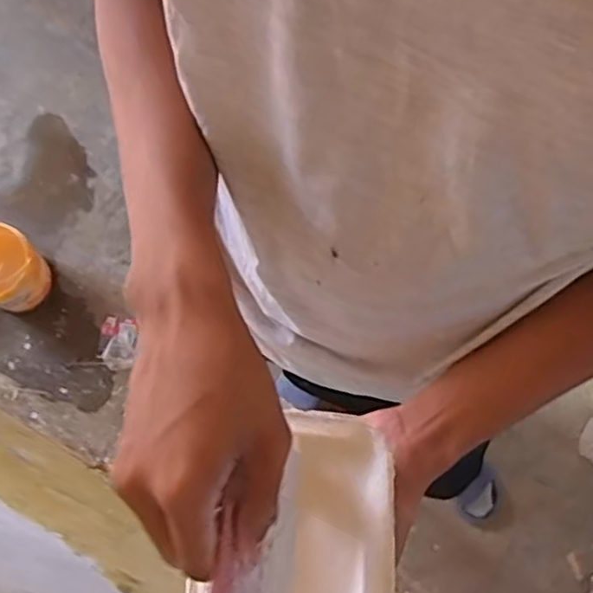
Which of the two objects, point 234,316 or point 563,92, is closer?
point 563,92

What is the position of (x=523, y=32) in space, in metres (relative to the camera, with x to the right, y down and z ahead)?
(0.073, -0.085, 0.224)

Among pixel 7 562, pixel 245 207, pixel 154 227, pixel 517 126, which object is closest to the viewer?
pixel 517 126

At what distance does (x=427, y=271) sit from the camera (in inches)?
14.46

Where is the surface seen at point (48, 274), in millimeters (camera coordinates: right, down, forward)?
(-515, -43, 1429)

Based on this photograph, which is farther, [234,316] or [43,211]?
[43,211]

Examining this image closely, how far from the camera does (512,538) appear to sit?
1.345 meters

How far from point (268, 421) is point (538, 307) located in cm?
19.9

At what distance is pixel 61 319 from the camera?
4.740 feet

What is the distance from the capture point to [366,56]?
10.55 inches

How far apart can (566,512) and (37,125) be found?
4.598ft

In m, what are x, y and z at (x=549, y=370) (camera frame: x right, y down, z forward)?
(0.158, 0.046, 0.421)

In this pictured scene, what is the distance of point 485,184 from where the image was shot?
0.296 m

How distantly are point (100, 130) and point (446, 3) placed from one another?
4.458 feet

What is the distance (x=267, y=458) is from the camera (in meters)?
0.320

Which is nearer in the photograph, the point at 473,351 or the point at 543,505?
the point at 473,351

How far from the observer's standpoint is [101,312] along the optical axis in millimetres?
1401

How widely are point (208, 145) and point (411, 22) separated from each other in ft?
0.504

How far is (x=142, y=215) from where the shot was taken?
1.134 feet

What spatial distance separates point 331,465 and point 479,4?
0.302m

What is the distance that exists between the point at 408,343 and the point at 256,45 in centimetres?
22.0

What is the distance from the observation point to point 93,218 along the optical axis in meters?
1.460

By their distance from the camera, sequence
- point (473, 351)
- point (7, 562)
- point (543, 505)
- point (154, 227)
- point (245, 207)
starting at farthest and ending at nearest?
point (543, 505), point (7, 562), point (473, 351), point (245, 207), point (154, 227)
